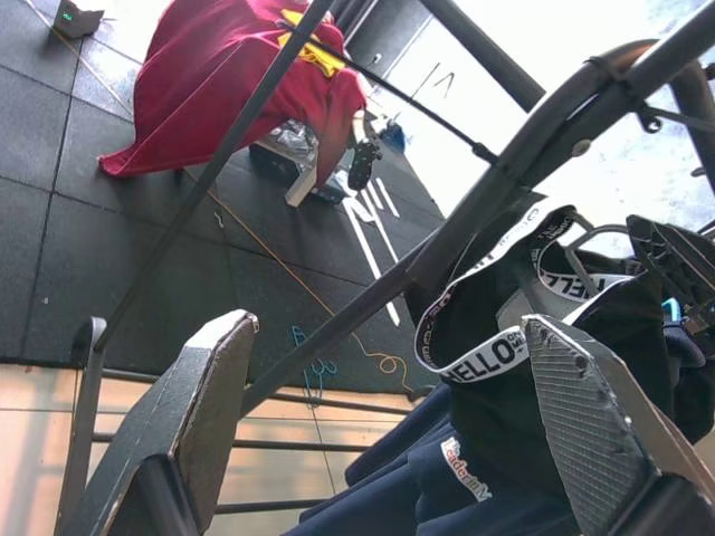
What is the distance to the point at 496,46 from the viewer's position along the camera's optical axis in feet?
1.00

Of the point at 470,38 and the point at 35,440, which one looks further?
the point at 35,440

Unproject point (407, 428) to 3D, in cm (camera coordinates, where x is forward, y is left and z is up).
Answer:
(67.2, -7.2, -24.2)

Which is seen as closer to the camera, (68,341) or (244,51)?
(68,341)

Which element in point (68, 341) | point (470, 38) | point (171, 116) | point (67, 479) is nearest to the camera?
point (470, 38)

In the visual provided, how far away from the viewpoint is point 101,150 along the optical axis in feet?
4.04

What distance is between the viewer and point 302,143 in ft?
5.05

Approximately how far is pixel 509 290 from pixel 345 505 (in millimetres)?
383

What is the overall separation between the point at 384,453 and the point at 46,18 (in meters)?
1.70

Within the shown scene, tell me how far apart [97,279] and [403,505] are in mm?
787

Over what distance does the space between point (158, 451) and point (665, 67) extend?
0.830 ft

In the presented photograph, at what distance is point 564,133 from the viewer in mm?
229

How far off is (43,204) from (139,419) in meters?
1.16

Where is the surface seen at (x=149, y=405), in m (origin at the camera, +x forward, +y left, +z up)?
(0.076, 0.035, -0.024)

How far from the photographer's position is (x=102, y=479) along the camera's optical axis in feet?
0.21

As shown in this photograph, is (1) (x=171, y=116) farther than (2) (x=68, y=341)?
Yes

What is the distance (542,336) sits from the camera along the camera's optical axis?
0.10 metres

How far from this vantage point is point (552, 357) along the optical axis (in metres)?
0.10

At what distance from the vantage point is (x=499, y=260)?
1.585ft

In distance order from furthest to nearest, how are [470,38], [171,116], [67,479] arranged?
[171,116]
[67,479]
[470,38]

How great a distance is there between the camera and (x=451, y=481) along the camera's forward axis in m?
0.49

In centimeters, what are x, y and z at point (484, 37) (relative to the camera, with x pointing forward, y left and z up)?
(31.1, -8.7, 15.8)

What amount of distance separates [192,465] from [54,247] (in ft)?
3.54
